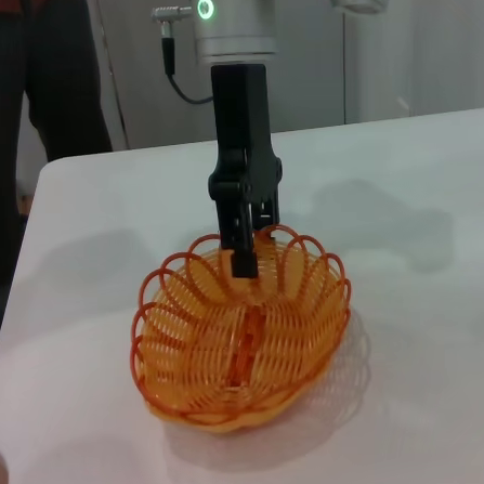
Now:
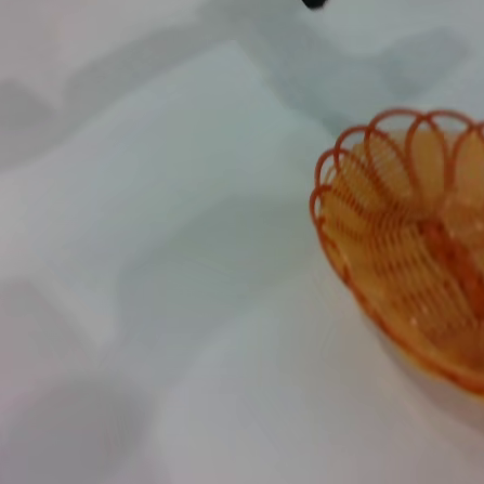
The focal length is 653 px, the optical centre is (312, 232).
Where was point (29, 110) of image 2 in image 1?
[93, 266]
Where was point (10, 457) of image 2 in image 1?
out of view
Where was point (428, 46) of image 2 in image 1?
[466, 252]
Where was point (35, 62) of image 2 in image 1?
[106, 222]
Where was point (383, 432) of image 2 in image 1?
out of view
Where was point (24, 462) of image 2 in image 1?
out of view
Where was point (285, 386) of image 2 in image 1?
out of view
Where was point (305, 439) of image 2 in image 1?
out of view
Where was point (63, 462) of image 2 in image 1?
out of view
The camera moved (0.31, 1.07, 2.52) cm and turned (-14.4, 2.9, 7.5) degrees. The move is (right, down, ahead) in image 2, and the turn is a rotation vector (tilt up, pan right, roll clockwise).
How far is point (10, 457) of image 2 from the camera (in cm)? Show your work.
Match in image 1: out of view, so can't triangulate
Depth ≈ 31.4 cm
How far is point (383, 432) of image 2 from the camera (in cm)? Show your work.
Match in image 1: out of view, so can't triangulate
Depth ≈ 31.0 cm
